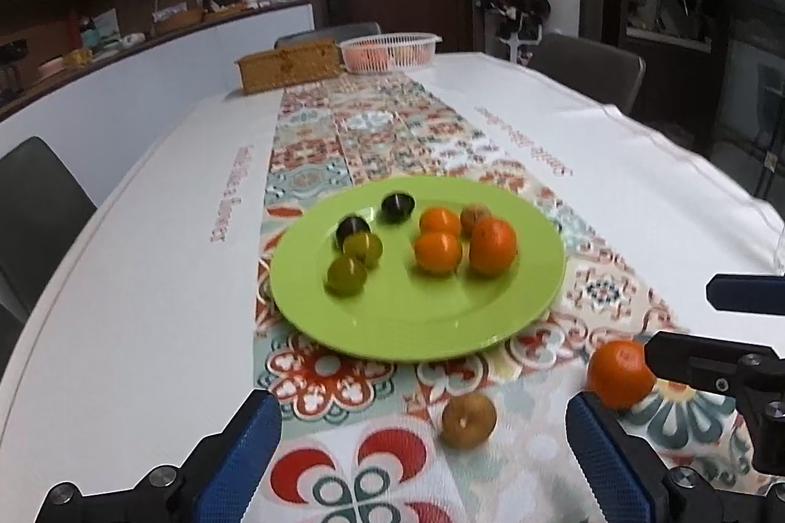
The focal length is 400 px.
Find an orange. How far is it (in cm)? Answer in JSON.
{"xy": [618, 374], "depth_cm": 18.9}
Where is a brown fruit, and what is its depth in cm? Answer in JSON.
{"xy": [469, 415], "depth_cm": 18.5}
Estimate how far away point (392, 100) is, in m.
0.680
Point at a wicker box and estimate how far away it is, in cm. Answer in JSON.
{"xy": [316, 61], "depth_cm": 86.6}
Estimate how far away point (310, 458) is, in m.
0.194
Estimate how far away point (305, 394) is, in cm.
22.5
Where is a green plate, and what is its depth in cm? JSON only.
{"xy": [407, 315], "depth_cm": 26.3}
